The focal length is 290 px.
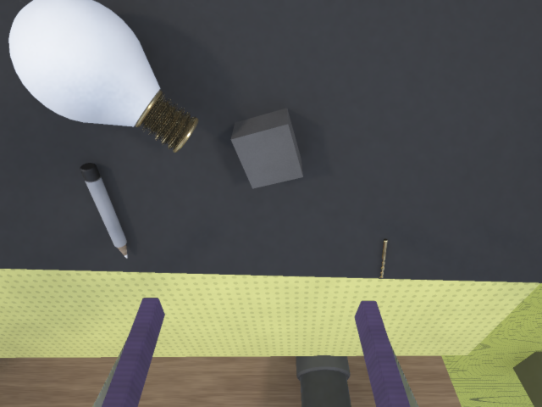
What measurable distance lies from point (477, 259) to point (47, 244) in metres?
0.437

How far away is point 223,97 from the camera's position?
0.187 m

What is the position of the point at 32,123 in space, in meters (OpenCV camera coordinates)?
(-0.167, -0.056, 0.201)

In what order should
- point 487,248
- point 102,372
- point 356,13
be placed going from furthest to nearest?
1. point 102,372
2. point 487,248
3. point 356,13

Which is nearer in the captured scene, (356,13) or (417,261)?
(356,13)

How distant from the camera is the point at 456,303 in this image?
0.355 m

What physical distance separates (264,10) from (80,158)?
17.1cm

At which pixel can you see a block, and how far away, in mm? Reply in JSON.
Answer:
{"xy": [268, 148], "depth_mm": 185}

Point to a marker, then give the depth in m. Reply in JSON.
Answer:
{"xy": [104, 205], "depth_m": 0.239}

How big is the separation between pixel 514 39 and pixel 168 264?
32.8cm

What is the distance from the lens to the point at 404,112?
0.191m

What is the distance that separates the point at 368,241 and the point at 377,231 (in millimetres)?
15

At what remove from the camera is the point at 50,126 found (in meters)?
0.203

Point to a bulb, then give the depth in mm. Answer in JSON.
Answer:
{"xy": [91, 69], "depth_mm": 126}

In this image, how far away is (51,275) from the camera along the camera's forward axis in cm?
32.8

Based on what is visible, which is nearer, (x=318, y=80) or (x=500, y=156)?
(x=318, y=80)

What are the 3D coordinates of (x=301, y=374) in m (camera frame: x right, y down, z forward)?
(0.051, 0.281, 0.473)

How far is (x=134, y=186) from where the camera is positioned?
0.779ft

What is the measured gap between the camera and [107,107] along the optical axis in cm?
14.0

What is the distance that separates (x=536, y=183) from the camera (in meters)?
0.229
